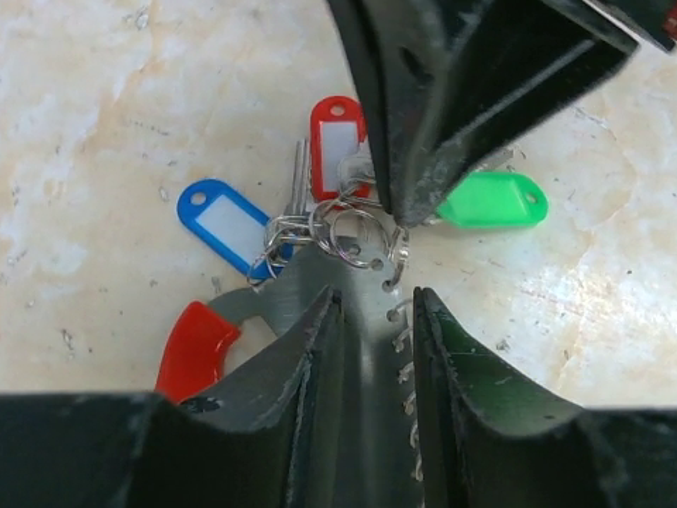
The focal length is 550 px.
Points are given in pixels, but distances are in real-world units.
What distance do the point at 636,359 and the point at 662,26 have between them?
0.379 feet

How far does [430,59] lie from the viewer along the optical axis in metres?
0.094

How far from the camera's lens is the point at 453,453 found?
2.49 inches

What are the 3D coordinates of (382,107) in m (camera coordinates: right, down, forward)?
(0.011, -0.035, 0.130)

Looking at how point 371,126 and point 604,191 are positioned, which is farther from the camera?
point 604,191

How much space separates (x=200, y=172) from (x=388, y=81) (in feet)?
0.381

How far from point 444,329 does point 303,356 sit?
0.031 m

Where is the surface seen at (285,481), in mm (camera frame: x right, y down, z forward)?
(-5, 24, 58)

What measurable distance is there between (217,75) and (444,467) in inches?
7.84

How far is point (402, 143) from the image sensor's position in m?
0.130

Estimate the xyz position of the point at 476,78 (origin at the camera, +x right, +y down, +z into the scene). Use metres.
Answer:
(0.032, -0.041, 0.126)

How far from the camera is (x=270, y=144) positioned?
21.6 centimetres

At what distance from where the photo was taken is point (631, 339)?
0.595ft

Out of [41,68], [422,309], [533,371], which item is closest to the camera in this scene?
[422,309]

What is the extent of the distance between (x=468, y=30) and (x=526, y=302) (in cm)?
11.9

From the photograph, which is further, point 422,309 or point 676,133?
point 676,133

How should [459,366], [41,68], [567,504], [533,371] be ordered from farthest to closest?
[41,68] > [533,371] > [459,366] > [567,504]

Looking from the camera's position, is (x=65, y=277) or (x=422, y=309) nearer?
(x=422, y=309)

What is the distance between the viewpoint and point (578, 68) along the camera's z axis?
5.20 inches

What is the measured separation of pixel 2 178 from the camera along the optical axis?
22.0cm

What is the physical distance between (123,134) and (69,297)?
0.067 metres

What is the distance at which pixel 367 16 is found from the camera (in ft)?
0.350

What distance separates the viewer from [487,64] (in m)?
0.124
